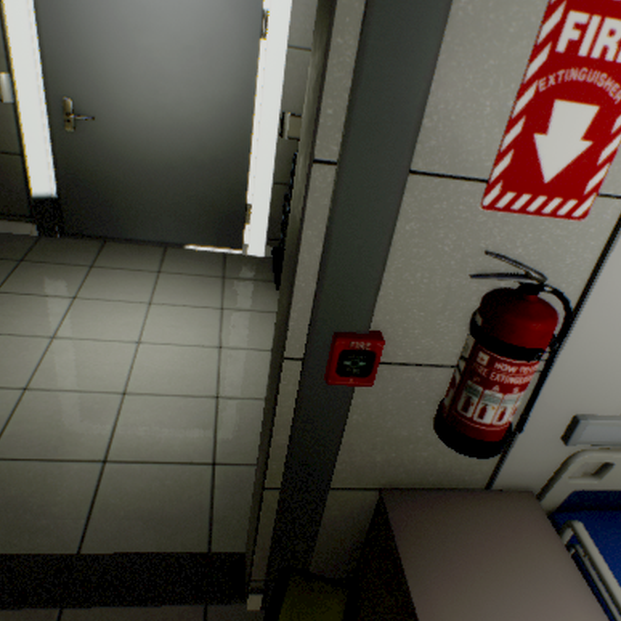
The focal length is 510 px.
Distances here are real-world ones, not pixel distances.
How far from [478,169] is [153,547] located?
1814 mm

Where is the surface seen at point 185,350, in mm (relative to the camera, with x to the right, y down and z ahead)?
(-784, 260, 3190)

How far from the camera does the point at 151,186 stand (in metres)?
4.20

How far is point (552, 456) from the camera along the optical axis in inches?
62.2

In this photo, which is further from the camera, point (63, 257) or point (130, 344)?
point (63, 257)

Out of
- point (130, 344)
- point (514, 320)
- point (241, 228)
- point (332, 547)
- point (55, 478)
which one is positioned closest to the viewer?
point (514, 320)

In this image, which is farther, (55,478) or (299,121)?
(299,121)

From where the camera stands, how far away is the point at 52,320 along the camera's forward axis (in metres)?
3.26

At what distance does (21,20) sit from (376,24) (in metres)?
3.61

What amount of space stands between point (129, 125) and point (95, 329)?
5.47ft

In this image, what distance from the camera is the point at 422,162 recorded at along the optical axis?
43.1 inches

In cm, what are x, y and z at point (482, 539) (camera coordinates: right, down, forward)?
(49, 66, 142)

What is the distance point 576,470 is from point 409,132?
1240mm

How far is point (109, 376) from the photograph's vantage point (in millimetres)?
2866

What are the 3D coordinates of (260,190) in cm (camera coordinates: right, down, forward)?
(-41, -97, 431)

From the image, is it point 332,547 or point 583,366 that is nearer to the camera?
point 583,366

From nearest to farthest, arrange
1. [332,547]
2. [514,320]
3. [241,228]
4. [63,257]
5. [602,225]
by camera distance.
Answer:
[514,320] → [602,225] → [332,547] → [63,257] → [241,228]

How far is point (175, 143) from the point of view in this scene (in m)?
4.07

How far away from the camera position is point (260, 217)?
4.42 m

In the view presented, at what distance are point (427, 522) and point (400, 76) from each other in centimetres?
115

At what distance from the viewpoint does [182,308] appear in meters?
3.62

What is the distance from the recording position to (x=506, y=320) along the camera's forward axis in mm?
1116

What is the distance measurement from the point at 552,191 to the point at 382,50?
0.49 meters
